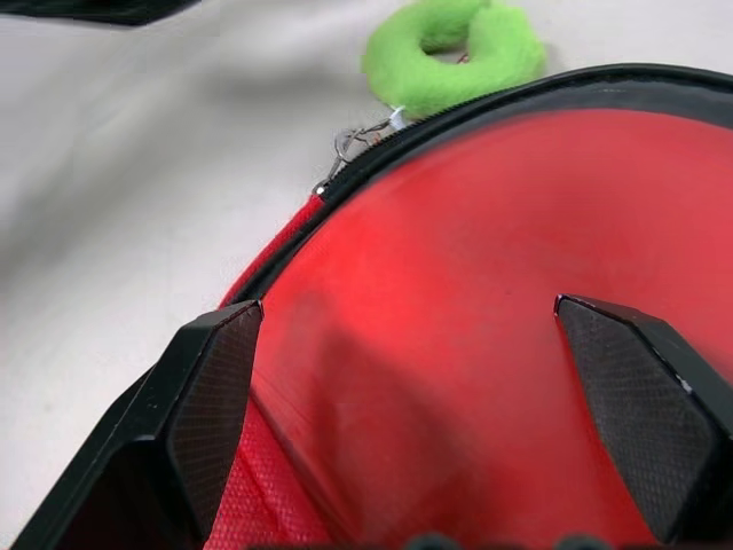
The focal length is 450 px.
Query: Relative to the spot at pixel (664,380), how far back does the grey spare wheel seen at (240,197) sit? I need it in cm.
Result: can't see any grey spare wheel
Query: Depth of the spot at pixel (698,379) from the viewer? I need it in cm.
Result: 6 centimeters
